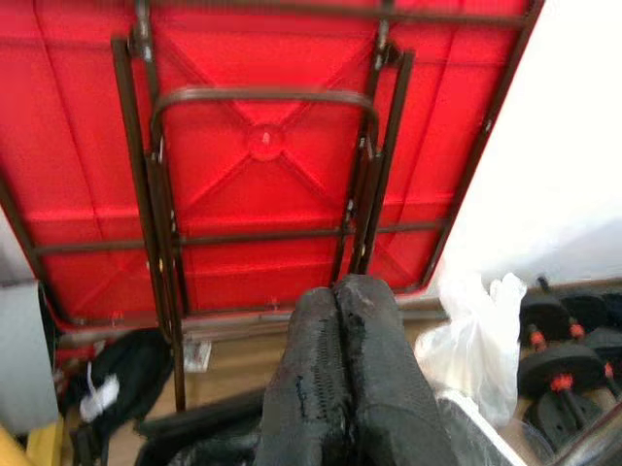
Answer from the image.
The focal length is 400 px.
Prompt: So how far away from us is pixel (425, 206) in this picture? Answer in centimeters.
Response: Around 86.8 cm.

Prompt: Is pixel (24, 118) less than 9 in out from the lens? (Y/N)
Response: N.

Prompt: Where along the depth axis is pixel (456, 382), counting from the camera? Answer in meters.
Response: Around 0.978 m.

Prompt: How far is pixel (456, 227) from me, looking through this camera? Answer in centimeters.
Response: Around 103.5 cm.

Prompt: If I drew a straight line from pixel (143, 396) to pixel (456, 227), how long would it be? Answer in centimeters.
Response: Around 88.0 cm.

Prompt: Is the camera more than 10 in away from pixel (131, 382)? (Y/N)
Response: Y.

